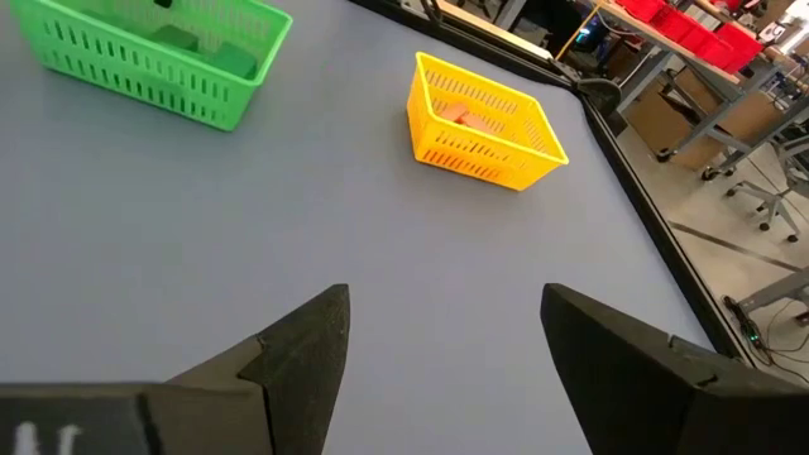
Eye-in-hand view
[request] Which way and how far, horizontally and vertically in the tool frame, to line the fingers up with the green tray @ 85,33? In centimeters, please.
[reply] left by 21.0; up by 8.2
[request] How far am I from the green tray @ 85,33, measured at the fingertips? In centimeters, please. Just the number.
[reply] 29.1
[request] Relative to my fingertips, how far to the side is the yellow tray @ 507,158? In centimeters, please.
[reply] right by 8.2
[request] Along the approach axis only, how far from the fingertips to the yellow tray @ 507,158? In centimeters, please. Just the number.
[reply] 27.9
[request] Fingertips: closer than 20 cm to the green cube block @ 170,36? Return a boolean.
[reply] False
